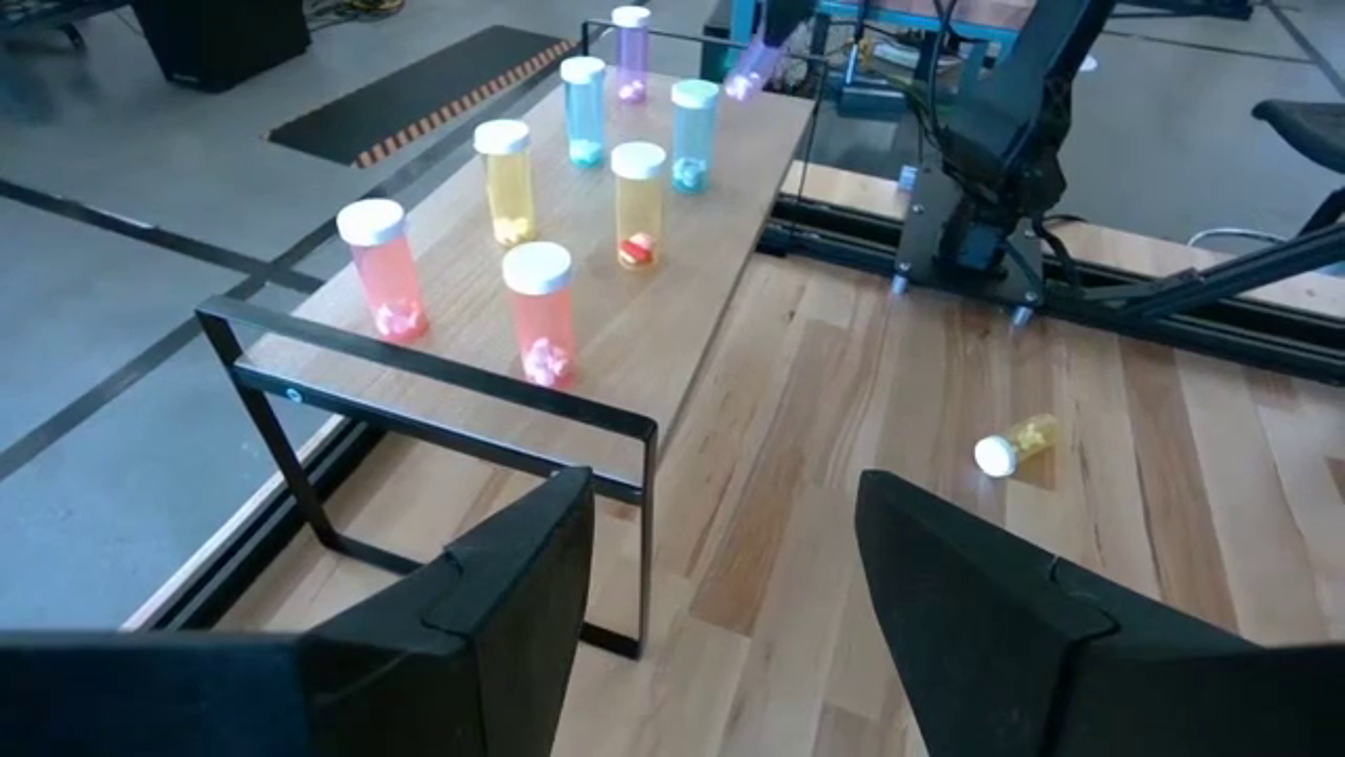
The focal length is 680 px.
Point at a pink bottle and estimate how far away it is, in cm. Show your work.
Position in the image: (370, 219)
Edge pixels: (359, 276), (412, 265)
Size in the image = √((412 − 359)² + (276 − 265)²) = 54 px
Actual size ≈ 2.3 cm
Depth = focal length × actual size ÷ size in the image = 680 × 2.3 ÷ 54 = 29.0 cm
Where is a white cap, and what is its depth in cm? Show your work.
Position in the image: (534, 266)
Edge pixels: (503, 269), (570, 269)
Size in the image = 570 − 503 = 67 px
Actual size ≈ 2.6 cm
Depth = focal length × actual size ÷ size in the image = 680 × 2.6 ÷ 67 = 26.4 cm
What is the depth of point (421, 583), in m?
0.067
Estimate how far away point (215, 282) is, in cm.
184.8
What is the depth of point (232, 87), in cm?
279.9
